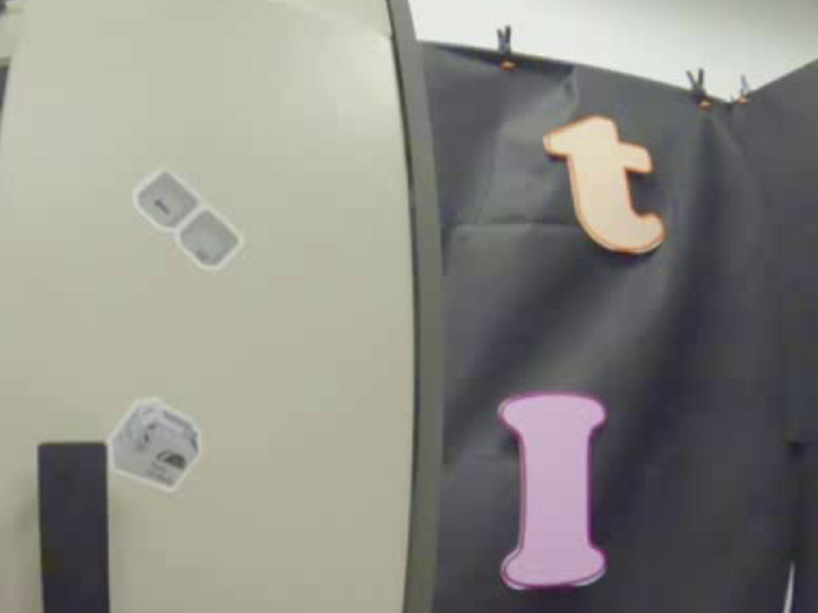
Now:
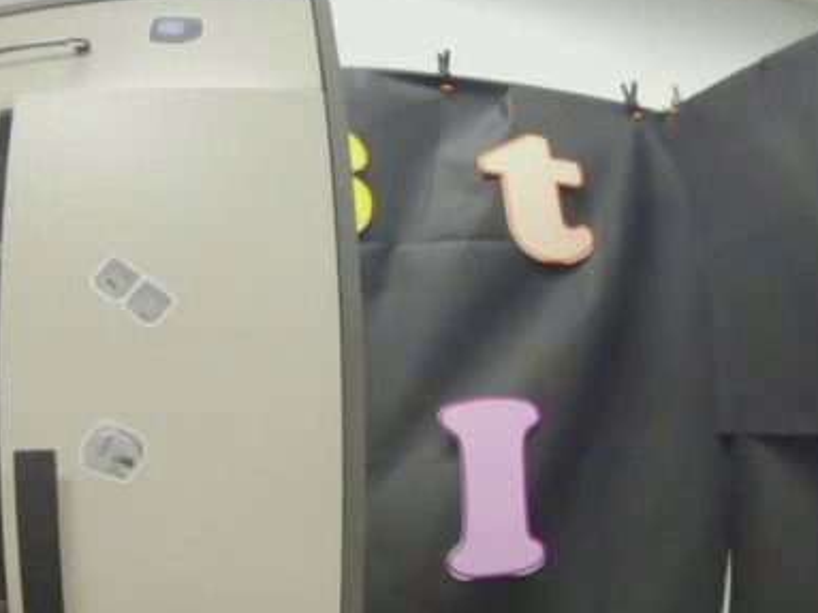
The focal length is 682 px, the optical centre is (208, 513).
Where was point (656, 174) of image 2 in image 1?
[725, 165]
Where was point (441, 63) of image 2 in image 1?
[502, 39]
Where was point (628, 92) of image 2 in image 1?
[695, 80]
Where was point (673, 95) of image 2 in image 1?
[741, 85]
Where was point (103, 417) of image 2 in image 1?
[147, 396]
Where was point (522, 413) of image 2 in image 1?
[587, 411]
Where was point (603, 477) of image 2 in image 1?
[667, 483]
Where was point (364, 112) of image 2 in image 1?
[425, 82]
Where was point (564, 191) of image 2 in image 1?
[633, 177]
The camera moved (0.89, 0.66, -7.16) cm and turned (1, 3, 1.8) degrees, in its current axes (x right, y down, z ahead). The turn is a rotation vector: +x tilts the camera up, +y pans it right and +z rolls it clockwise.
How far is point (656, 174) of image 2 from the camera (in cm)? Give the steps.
Match in image 1: (725, 165)
Lens distortion: too large to triangulate
Estimated depth ≈ 88.0 cm
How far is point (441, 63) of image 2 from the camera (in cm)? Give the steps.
Match in image 1: (502, 39)
Lens distortion: too large to triangulate
Estimated depth ≈ 92.0 cm
